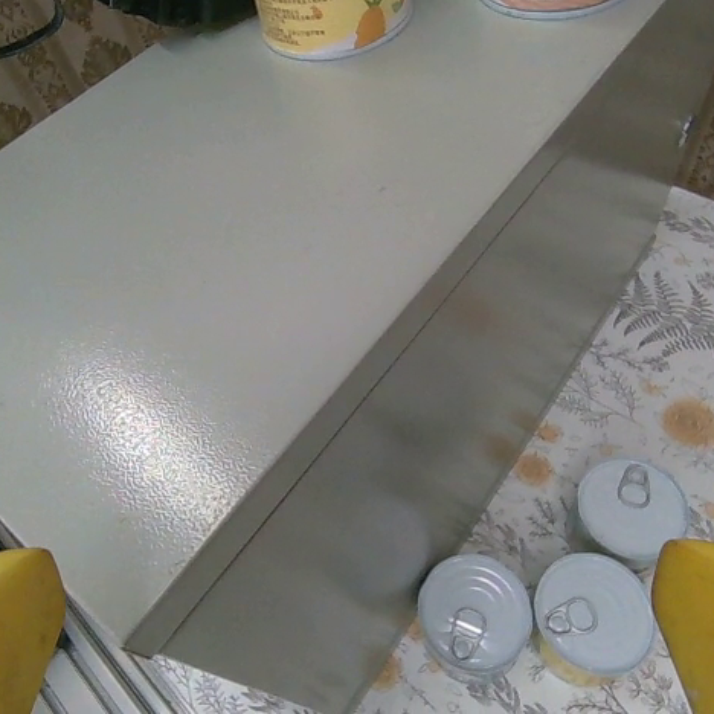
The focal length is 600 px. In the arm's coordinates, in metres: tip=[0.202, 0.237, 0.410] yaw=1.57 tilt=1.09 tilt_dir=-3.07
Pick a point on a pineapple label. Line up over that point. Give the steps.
Pineapple label: pixel (313, 20)
Where the gripper would land: (389, 636)
Offset right in the image ≈ -0.017 m
Offset up in the image ≈ 0.243 m
Image right, in the arm's axes = (cos(yaw), sin(yaw)) = (cos(1.57), sin(1.57)) = (0.001, 1.000)
Image up, in the arm's axes = (-sin(yaw), cos(yaw)) = (-1.000, 0.001)
Move = offset right * image right + offset up * image up = -0.017 * (0.001, 1.000) + 0.243 * (-1.000, 0.001) = (-0.243, -0.017) m
New position = tip + move = (0.202, 0.237) + (-0.243, -0.017) = (-0.041, 0.220) m
Length of the move = sqrt((-0.243)^2 + (-0.017)^2) = 0.244 m
Lined up before moving (within 0.02 m)? 0.244 >= 0.02, so no
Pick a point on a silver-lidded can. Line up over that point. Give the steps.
Silver-lidded can: pixel (473, 603)
Where the gripper would land: (389, 636)
Offset right in the image ≈ 0.031 m
Offset up in the image ≈ 0.075 m
Image right, in the arm's axes = (cos(yaw), sin(yaw)) = (cos(1.57), sin(1.57)) = (0.001, 1.000)
Image up, in the arm's axes = (-sin(yaw), cos(yaw)) = (-1.000, 0.001)
Move = offset right * image right + offset up * image up = 0.031 * (0.001, 1.000) + 0.075 * (-1.000, 0.001) = (-0.075, 0.031) m
New position = tip + move = (0.202, 0.237) + (-0.075, 0.031) = (0.127, 0.268) m
Length of the move = sqrt((-0.075)^2 + 0.031^2) = 0.081 m
Lined up before moving (within 0.02 m)? 0.081 >= 0.02, so no
